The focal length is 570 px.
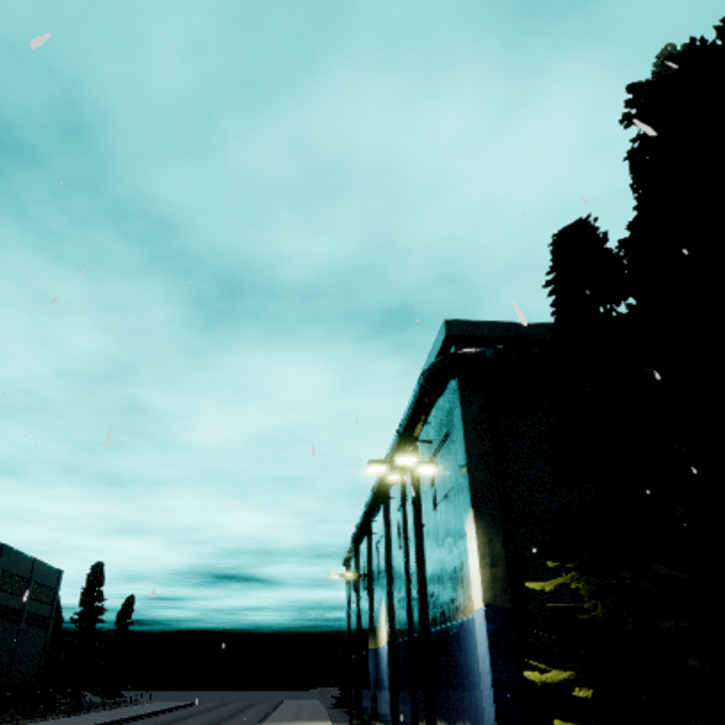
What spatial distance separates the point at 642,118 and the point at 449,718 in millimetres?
22619

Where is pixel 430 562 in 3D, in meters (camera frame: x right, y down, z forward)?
(3.26, 9.93, 27.54)

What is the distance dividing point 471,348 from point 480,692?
12341 millimetres

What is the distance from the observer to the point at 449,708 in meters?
23.0

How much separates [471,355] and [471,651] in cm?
1099

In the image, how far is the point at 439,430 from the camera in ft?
88.6

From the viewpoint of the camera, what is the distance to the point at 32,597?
62033mm

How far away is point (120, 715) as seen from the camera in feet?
158

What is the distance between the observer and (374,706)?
138 ft

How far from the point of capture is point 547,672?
14157 mm

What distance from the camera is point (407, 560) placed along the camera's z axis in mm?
18433

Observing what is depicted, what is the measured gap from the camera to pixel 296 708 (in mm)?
59273

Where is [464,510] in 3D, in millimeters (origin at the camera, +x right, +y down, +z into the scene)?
(3668, 5532, 20729)

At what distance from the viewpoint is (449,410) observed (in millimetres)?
25258

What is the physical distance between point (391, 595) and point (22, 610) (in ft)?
153

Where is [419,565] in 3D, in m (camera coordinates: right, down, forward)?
(2.82, 10.42, 28.35)
